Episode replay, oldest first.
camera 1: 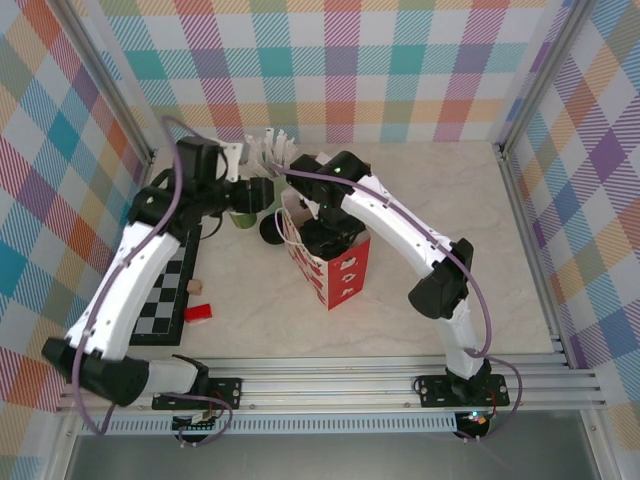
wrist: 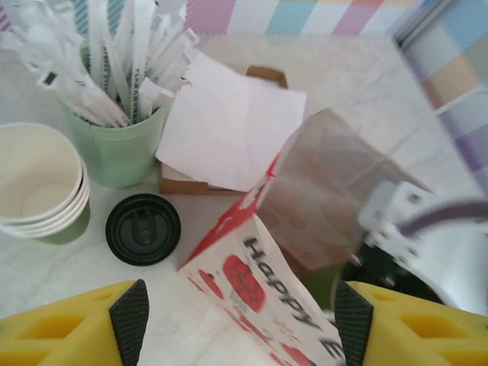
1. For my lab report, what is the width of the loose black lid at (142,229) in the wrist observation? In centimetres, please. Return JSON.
{"value_cm": 9.0}
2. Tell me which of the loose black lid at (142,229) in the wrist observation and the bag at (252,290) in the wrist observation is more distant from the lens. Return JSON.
{"value": "loose black lid"}
